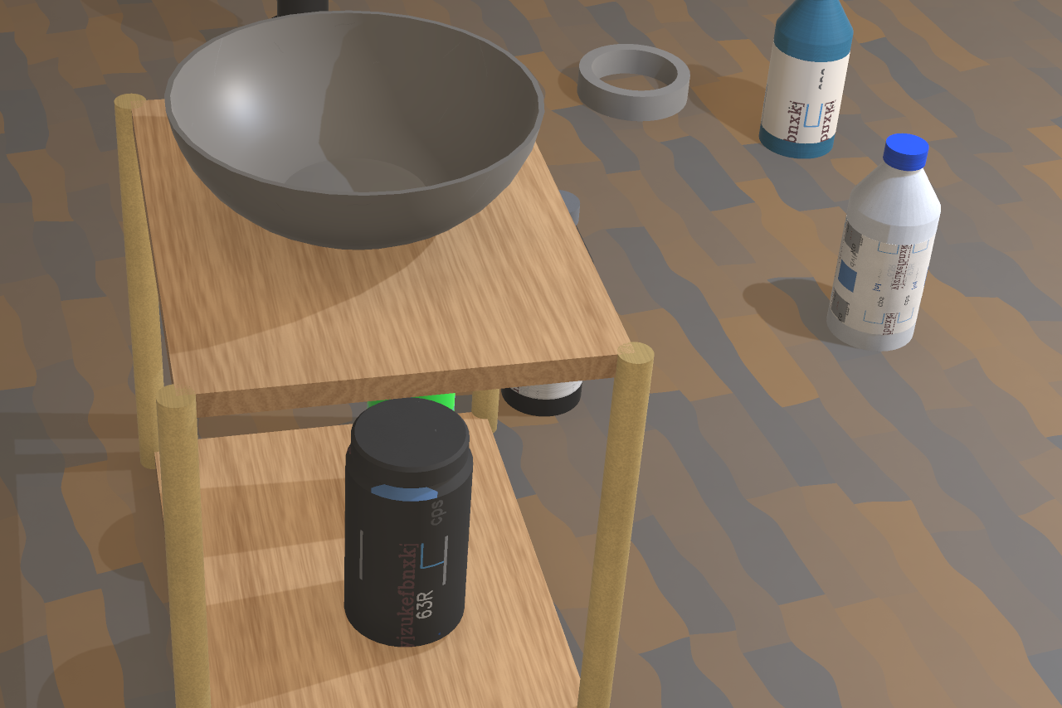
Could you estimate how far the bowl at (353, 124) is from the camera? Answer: 107.0 centimeters.
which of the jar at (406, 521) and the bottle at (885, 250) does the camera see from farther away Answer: The bottle.
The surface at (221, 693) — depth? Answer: 107.8 centimeters.
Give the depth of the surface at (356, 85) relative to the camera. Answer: 107.5 centimeters.
